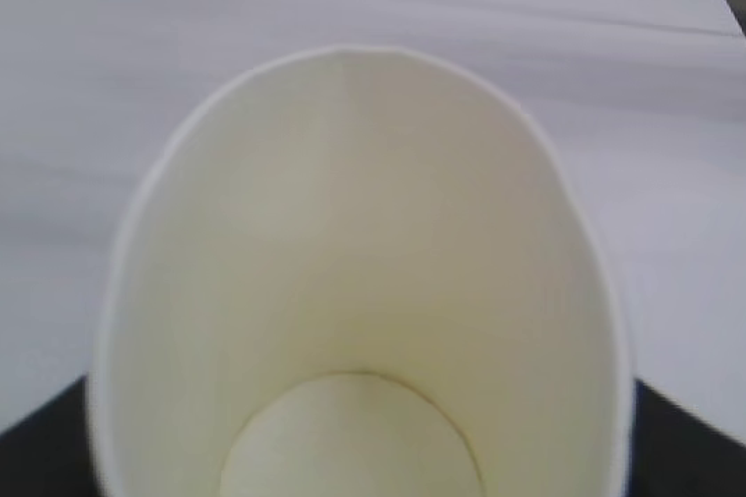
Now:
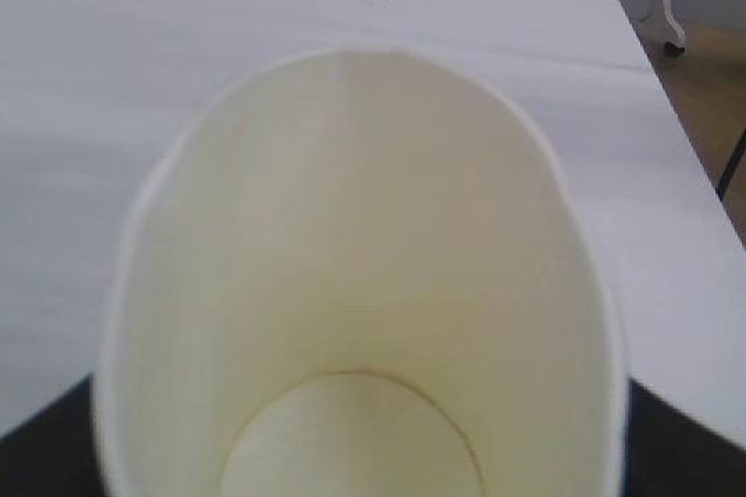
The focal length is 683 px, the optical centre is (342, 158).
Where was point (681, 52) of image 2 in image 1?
out of view
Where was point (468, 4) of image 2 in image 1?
out of view
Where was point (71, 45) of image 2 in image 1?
[174, 15]
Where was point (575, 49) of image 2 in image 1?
[655, 12]
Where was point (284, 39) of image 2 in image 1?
[367, 7]
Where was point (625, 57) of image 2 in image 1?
[707, 19]
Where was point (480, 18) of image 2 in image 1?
out of view
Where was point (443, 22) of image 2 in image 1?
out of view
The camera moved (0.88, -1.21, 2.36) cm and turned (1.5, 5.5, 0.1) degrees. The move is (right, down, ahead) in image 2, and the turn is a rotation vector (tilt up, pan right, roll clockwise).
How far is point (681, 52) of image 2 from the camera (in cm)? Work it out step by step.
Match in image 1: out of view, so can't triangulate
Estimated depth: about 194.5 cm
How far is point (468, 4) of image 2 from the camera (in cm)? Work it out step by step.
Match in image 1: out of view, so can't triangulate
Estimated depth: about 45.7 cm
